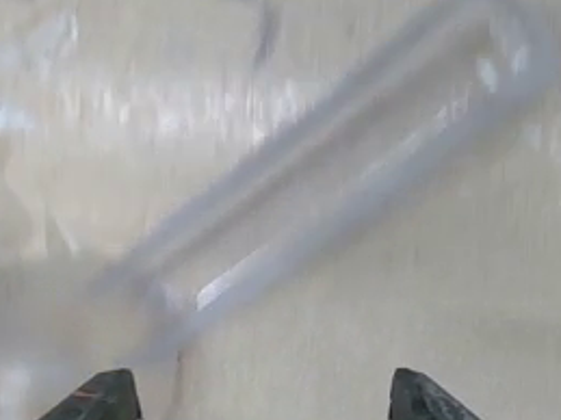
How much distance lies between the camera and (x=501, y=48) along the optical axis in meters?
0.201

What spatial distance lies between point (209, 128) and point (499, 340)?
0.084m

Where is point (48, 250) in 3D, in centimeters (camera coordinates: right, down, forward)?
(-6.1, 1.1, 24.7)

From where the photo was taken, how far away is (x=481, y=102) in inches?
8.00

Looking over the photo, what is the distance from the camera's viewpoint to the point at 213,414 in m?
0.233

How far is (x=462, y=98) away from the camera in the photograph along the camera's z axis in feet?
0.672

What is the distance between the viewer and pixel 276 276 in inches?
8.81

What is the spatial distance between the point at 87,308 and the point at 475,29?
4.69 inches

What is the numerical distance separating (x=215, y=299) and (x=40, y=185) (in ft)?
0.189

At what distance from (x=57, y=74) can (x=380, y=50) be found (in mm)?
85

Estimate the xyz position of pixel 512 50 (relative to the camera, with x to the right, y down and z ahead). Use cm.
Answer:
(4.8, -3.3, 20.0)

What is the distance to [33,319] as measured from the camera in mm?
251

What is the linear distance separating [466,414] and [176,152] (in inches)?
4.99

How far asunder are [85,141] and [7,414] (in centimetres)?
8.0

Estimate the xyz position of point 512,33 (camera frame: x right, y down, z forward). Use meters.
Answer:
(0.048, -0.036, 0.200)

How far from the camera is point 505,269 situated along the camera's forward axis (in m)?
0.204

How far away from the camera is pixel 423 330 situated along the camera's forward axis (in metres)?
0.211

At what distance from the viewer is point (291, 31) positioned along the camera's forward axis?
218 millimetres
